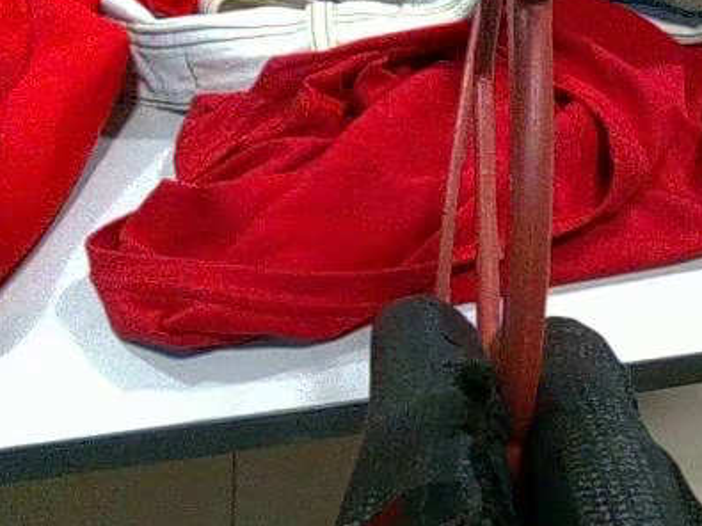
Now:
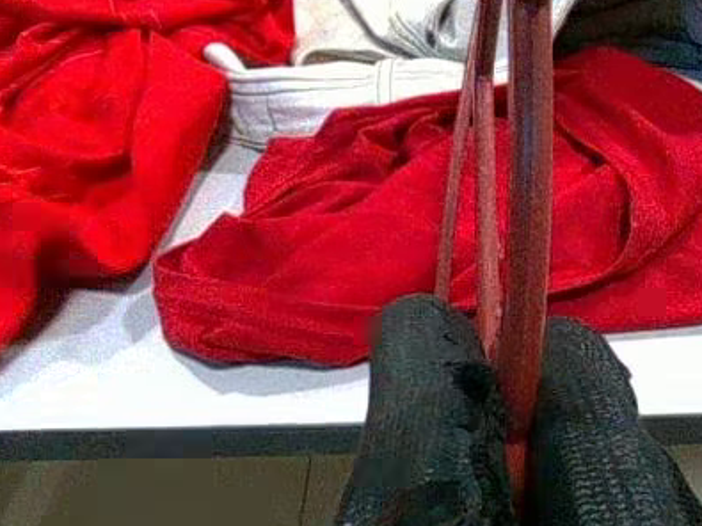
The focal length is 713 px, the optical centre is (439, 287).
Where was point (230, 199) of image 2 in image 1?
[152, 166]
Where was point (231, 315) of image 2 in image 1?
[193, 295]
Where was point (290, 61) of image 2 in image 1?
[201, 10]
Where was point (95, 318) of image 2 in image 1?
[19, 315]
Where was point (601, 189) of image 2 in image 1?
[575, 130]
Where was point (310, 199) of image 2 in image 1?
[257, 160]
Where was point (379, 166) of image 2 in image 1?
[329, 117]
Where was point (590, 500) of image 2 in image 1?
on the gripper
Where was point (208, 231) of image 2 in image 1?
[147, 203]
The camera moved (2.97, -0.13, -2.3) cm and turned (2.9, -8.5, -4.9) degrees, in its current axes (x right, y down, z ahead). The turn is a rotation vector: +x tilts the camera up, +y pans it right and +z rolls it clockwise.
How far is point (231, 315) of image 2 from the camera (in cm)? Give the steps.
Match in image 1: (193, 295)
Lens distortion: small
Without the rotation = (193, 295) rotated by (-2.9, 8.5, 4.9) degrees = (305, 314)
Disparity in x = 305 - 231 = 74 px
Pixels from centre = 305 - 439 = -134 px
Depth = (focal length × move right - pixels from centre × move ahead) / disparity = (713 × 2.97 - (-134) × (-2.3)) / 74 = (2117.61 - 308.2) / 74 = 1809.41 / 74 = 24.5 cm
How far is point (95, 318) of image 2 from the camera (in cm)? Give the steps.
Match in image 1: (19, 315)
Lens distortion: small
Without the rotation = (19, 315) rotated by (-2.9, 8.5, 4.9) degrees = (148, 319)
Disparity in x = 148 - 95 = 53 px
Pixels from centre = 148 - 439 = -291 px
Depth = (focal length × move right - pixels from centre × move ahead) / disparity = (713 × 2.97 - (-291) × (-2.3)) / 53 = (2117.61 - 669.3) / 53 = 1448.31 / 53 = 27.3 cm
